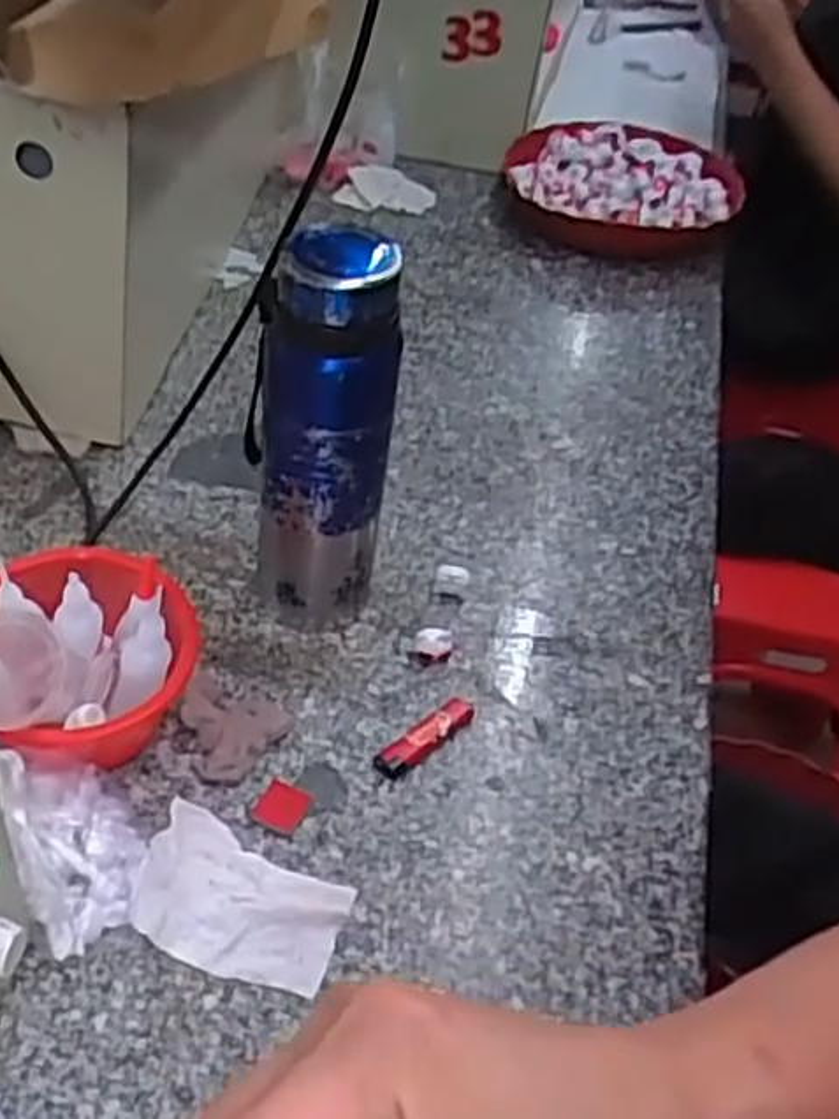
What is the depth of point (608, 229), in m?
1.125
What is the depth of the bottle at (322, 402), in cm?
71.1
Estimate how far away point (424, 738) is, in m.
0.716
